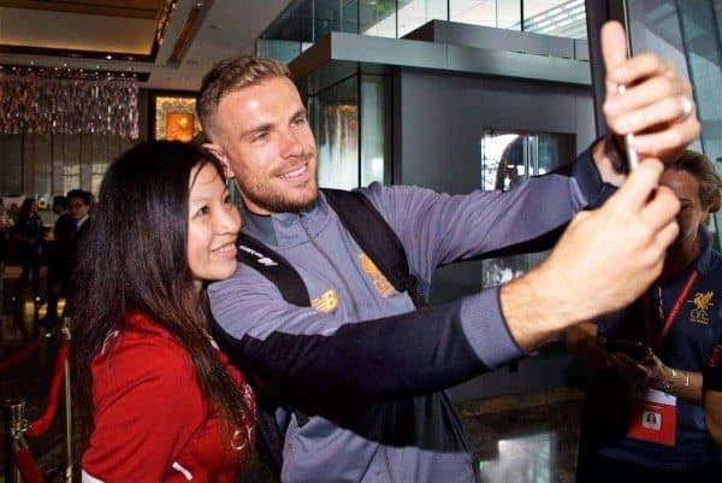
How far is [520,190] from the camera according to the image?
136 cm

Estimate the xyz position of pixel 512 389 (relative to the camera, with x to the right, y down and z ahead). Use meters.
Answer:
(1.36, 1.34, 5.77)

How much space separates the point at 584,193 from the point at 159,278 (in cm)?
103

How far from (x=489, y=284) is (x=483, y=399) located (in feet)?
3.32

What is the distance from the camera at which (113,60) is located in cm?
1308

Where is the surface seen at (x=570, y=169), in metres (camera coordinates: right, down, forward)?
(0.41, -0.14, 1.24)

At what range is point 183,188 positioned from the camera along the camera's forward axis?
161 cm

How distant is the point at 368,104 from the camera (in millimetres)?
5562

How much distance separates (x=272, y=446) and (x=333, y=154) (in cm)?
506

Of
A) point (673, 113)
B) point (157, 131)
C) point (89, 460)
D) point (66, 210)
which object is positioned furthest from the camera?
point (157, 131)

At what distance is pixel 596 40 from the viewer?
7.92 ft

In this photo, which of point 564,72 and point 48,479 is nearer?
point 48,479

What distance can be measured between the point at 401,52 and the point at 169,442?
4278 mm

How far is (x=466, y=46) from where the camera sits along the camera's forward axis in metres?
5.40

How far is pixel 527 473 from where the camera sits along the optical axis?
4043 millimetres

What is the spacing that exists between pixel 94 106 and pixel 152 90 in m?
2.44

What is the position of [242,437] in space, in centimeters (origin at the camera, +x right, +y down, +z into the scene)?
(-30, 50, 162)

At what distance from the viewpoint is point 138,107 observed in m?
16.5

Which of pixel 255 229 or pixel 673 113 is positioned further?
pixel 255 229

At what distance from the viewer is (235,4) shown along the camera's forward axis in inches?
354

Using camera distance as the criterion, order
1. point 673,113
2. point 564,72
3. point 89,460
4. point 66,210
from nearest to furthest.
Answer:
point 673,113
point 89,460
point 564,72
point 66,210

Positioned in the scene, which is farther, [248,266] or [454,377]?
[248,266]

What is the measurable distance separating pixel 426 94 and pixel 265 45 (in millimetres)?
6022
